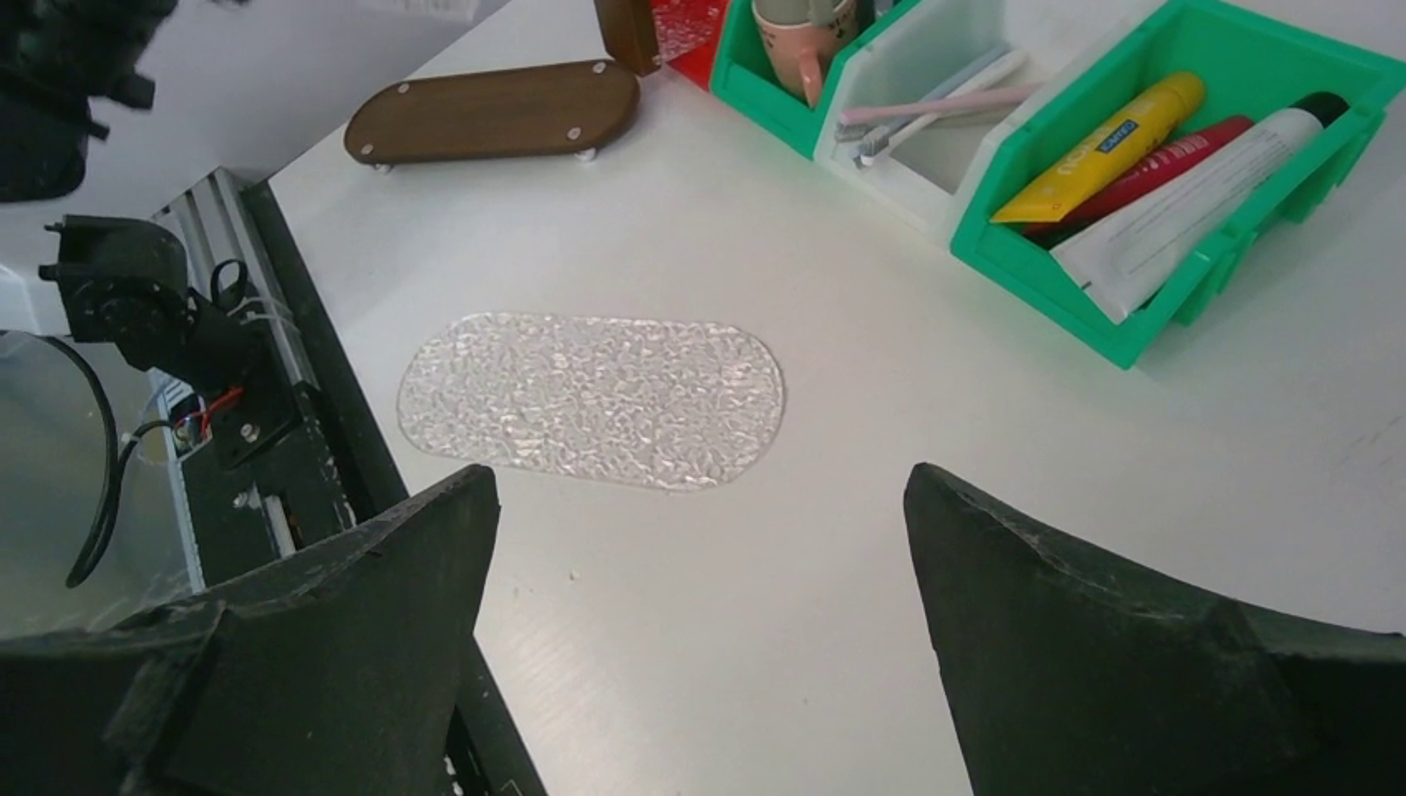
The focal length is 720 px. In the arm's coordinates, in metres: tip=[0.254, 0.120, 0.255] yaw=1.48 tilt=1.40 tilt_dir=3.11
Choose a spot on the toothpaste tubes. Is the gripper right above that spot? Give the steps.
Toothpaste tubes: at (1153, 165)
Where the gripper would land: (862, 658)
Offset right in the picture ≈ 0.193 m
Offset up in the picture ≈ 0.245 m
Picture right, in the arm's axes = (cos(yaw), sin(yaw)) = (cos(1.48), sin(1.48)) = (0.091, 0.996)
Picture up, in the arm's axes = (-sin(yaw), cos(yaw)) = (-0.996, 0.091)
Move = offset right · picture right + offset up · picture up = 0.193 · (0.091, 0.996) + 0.245 · (-0.996, 0.091) = (-0.226, 0.215) m
Goal = tip + move = (0.254, 0.120) + (-0.226, 0.215) = (0.028, 0.335) m
Length of the move = √((-0.226)² + 0.215²) = 0.312 m
Lined up (within 0.02 m)? 0.312 ≥ 0.02, so no
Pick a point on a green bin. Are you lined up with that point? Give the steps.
Green bin: at (1061, 299)
Where the gripper would land: (862, 658)
Offset right in the picture ≈ 0.127 m
Offset up in the picture ≈ 0.168 m
Picture right, in the arm's axes = (cos(yaw), sin(yaw)) = (cos(1.48), sin(1.48)) = (0.091, 0.996)
Picture up, in the arm's axes = (-sin(yaw), cos(yaw)) = (-0.996, 0.091)
Move = offset right · picture right + offset up · picture up = 0.127 · (0.091, 0.996) + 0.168 · (-0.996, 0.091) = (-0.156, 0.142) m
Goal = tip + move = (0.254, 0.120) + (-0.156, 0.142) = (0.098, 0.262) m
Length of the move = √((-0.156)² + 0.142²) = 0.211 m
Lined up (within 0.02 m)? 0.211 ≥ 0.02, so no
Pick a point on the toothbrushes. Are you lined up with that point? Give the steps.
Toothbrushes: at (926, 113)
Where the gripper would land: (862, 658)
Offset right in the picture ≈ 0.080 m
Offset up in the picture ≈ 0.315 m
Picture right, in the arm's axes = (cos(yaw), sin(yaw)) = (cos(1.48), sin(1.48)) = (0.091, 0.996)
Picture up, in the arm's axes = (-sin(yaw), cos(yaw)) = (-0.996, 0.091)
Move = offset right · picture right + offset up · picture up = 0.080 · (0.091, 0.996) + 0.315 · (-0.996, 0.091) = (-0.306, 0.108) m
Goal = tip + move = (0.254, 0.120) + (-0.306, 0.108) = (-0.052, 0.228) m
Length of the move = √((-0.306)² + 0.108²) = 0.324 m
Lined up (within 0.02 m)? 0.324 ≥ 0.02, so no
